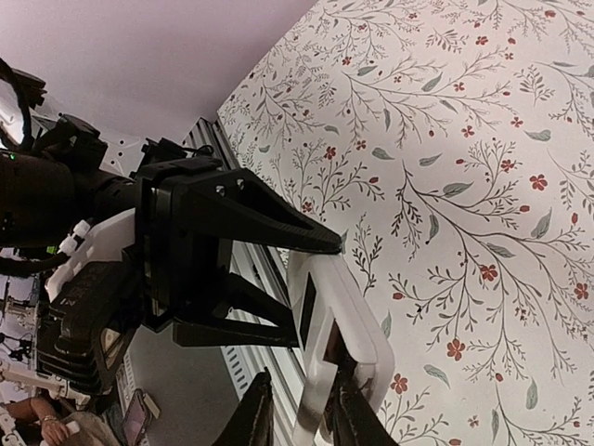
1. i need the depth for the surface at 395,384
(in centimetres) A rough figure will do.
26
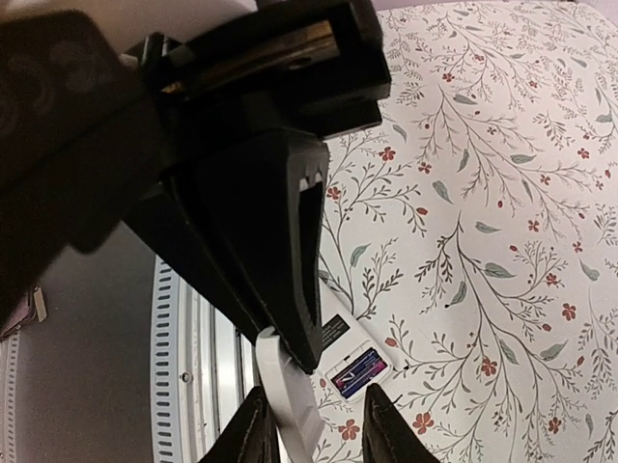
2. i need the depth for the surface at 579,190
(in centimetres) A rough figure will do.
28
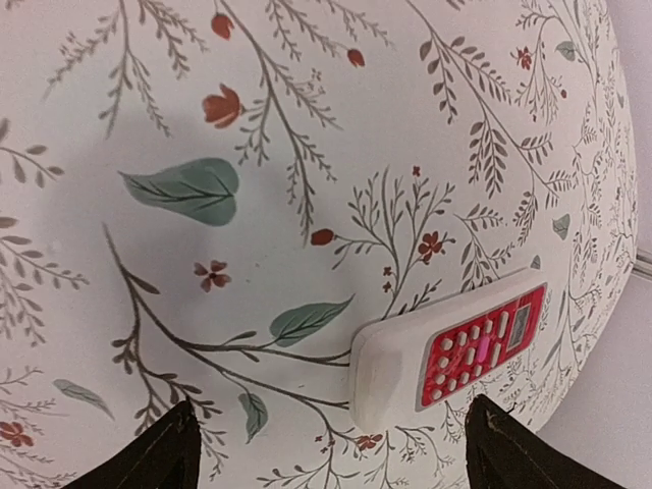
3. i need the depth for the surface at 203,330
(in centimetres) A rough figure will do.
10
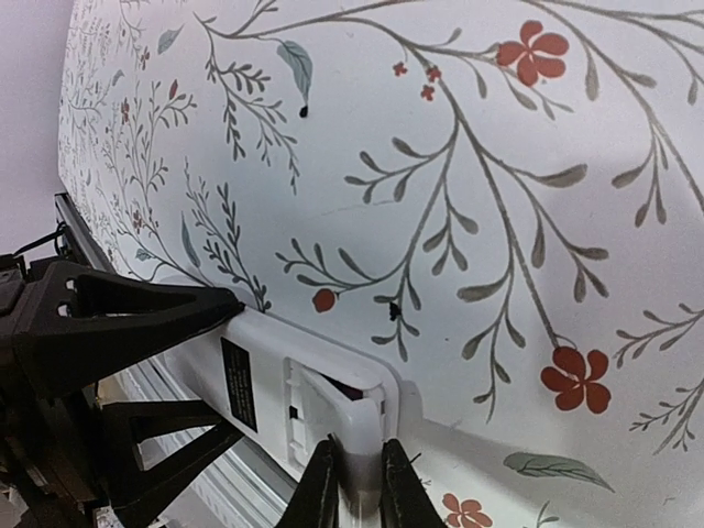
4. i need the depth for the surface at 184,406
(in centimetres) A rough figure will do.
16
